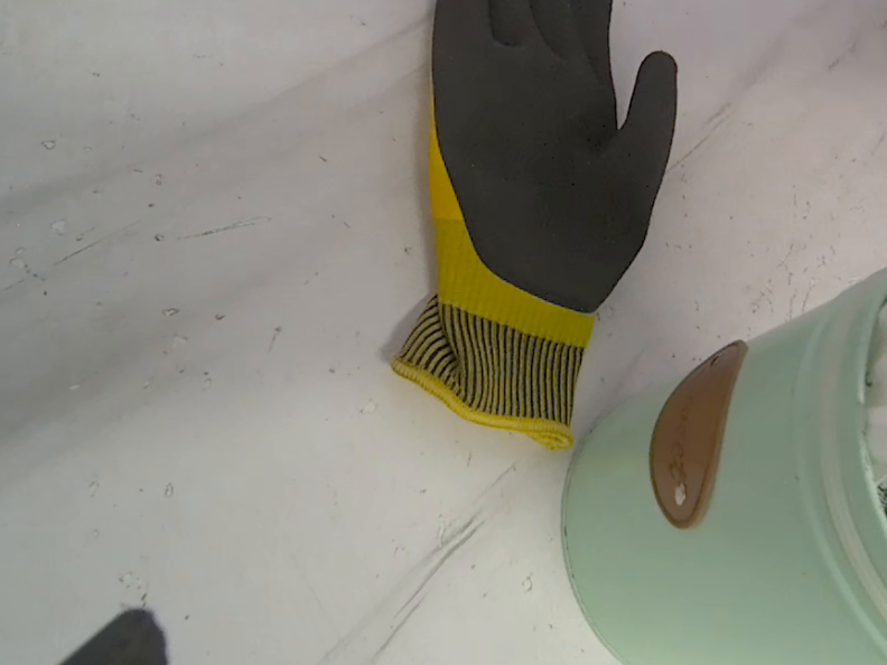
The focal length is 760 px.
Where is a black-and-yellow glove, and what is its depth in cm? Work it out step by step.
Pixel: (542, 177)
Opposite edges: (429, 168), (656, 195)
Apparent size = √((656 − 429)² + (195 − 168)²) = 229 px
Actual size ≈ 10.0 cm
Distance from the camera = focal length × actual size / apparent size = 760 × 10.0 / 229 = 33.2 cm
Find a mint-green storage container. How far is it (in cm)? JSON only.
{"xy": [789, 597], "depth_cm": 18.8}
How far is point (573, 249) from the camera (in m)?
0.317
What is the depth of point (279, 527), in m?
0.251
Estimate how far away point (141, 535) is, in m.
0.235
